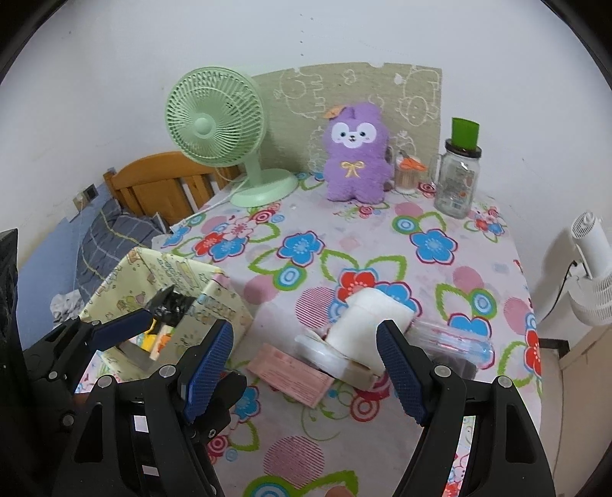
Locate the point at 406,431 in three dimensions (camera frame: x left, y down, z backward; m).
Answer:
(-0.102, 0.167, -0.173)

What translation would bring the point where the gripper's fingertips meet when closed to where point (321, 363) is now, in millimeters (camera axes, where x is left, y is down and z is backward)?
(-17, 69, -101)

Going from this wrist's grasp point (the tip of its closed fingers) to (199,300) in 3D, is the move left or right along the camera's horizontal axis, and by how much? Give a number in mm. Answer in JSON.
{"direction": "left", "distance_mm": 100}

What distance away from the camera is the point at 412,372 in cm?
7.4

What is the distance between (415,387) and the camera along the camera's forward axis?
0.069 m

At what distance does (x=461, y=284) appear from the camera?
28.4 cm

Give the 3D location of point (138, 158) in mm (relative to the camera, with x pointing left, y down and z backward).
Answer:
(750, -469, -796)

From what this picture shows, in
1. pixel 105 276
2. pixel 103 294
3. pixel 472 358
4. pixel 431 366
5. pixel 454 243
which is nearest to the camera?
pixel 431 366

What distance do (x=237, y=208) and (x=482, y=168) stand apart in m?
0.600

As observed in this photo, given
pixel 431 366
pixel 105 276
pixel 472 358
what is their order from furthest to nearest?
pixel 105 276, pixel 472 358, pixel 431 366

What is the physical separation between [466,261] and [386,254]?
0.136 m

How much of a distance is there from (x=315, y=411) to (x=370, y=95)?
576mm

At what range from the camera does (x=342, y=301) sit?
0.988 ft

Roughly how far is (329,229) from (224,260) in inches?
7.59

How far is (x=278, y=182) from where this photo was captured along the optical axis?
0.538 metres

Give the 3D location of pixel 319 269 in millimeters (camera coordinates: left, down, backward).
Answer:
(-23, 11, -349)

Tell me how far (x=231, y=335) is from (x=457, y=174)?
0.428 m

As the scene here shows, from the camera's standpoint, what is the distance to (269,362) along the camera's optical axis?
0.246 m

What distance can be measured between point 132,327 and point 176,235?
405 mm

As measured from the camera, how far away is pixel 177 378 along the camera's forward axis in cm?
6.9

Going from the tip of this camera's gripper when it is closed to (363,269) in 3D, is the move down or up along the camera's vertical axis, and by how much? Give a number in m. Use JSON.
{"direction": "up", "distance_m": 0.026}

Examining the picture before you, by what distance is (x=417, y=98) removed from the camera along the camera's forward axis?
37.4cm

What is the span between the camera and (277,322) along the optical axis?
29.4 centimetres

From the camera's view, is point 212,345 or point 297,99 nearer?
point 212,345

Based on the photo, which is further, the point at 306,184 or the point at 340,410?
the point at 306,184

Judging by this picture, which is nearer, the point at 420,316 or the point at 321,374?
the point at 321,374

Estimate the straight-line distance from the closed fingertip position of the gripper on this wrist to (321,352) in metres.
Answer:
0.117
